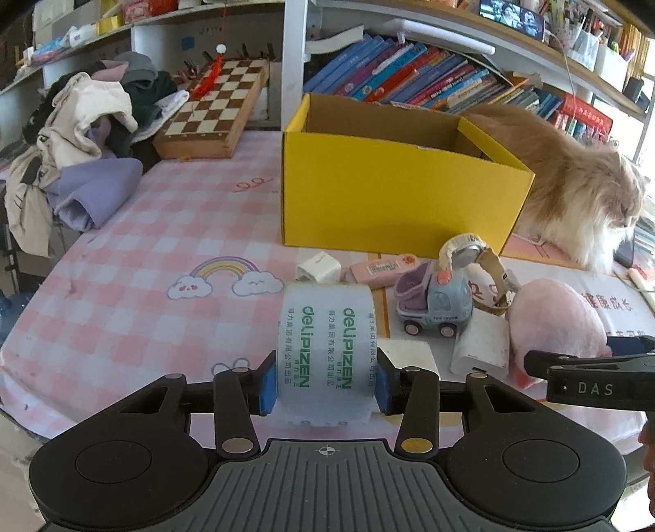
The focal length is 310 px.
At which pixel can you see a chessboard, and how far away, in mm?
(212,110), 447 mm

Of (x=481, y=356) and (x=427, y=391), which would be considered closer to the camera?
(x=427, y=391)

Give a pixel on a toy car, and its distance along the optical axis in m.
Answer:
(434, 302), 0.213 m

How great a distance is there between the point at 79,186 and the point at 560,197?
67.4 centimetres

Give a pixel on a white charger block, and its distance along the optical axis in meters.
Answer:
(479, 348), 0.201 meters

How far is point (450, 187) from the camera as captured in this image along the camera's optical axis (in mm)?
257

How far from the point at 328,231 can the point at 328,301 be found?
164 millimetres

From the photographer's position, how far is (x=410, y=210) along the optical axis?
0.913 feet

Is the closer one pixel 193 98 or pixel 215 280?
pixel 215 280

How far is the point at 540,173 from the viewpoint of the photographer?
0.35m

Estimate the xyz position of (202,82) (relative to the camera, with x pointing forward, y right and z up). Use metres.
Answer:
(0.481, -0.256, 0.404)

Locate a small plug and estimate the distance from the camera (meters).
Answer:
(317, 266), 0.247 meters

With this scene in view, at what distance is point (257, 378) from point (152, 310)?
0.18 metres

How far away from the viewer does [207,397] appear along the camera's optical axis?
0.09 metres

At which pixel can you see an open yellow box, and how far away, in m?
(392,197), 0.269 m

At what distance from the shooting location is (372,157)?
0.24 m

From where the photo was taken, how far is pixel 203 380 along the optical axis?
0.19 m

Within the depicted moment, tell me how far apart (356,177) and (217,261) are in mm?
152

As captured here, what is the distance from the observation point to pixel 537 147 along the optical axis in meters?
0.35

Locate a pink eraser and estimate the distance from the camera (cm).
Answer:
(382, 268), 26.6 cm

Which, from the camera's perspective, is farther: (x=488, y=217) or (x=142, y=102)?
(x=142, y=102)

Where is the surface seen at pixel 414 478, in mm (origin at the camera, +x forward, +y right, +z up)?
(49, 17, -38)

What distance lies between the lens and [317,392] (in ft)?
0.41
